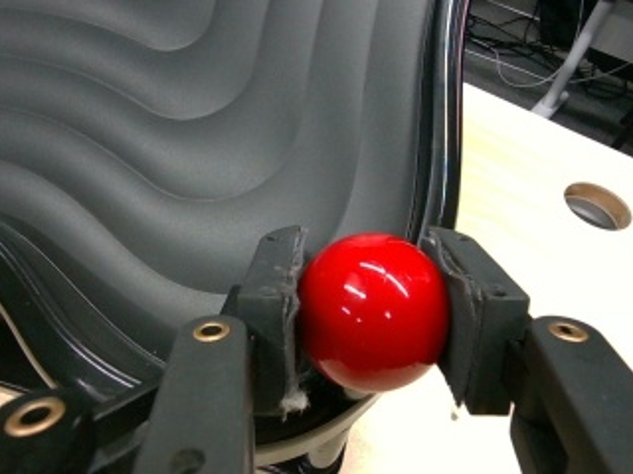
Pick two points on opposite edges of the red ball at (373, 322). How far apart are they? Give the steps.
True size ≈ 3.3 cm
Endpoints: (373, 234), (373, 392)
Size in the image = 392 - 234 = 158 px
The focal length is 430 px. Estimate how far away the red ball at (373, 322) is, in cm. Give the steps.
Depth = focal length * true size / size in the image = 430 * 3.3 / 158 = 9.0 cm
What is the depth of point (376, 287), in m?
0.08
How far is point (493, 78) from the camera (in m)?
1.67
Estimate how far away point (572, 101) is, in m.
1.62
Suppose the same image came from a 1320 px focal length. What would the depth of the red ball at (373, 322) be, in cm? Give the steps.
Depth = focal length * true size / size in the image = 1320 * 3.3 / 158 = 27.6 cm
